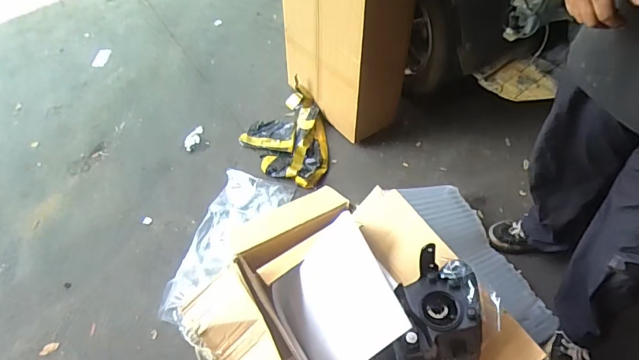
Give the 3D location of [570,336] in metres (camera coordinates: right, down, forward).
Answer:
(0.762, 0.475, 1.326)

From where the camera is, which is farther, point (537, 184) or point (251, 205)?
point (251, 205)

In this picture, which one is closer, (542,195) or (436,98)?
(542,195)

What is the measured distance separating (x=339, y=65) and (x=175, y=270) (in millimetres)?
992

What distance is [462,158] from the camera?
1846 mm

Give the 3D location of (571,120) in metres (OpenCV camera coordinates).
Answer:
(0.564, -0.132, 0.976)

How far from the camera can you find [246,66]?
2.240 metres

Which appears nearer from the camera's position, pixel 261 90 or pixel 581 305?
pixel 581 305

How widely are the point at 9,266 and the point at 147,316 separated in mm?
677

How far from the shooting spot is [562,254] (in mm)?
1438

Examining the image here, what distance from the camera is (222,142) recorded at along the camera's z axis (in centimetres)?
198.3

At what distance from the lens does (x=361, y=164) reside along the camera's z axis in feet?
6.004

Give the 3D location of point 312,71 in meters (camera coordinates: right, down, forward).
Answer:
(-0.031, -0.481, 1.941)

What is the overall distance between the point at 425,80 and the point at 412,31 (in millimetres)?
237

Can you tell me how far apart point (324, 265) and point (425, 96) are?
42.47 inches

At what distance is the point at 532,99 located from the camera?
1676 mm

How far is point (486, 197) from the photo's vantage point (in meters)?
1.752

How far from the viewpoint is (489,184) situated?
1.775m

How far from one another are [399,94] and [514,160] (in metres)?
0.543

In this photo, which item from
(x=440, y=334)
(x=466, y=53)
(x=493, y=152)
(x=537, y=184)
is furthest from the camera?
(x=493, y=152)

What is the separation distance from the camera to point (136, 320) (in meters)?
1.531

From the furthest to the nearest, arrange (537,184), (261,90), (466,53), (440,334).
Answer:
(261,90) → (466,53) → (537,184) → (440,334)

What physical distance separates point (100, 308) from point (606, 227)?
5.297 ft
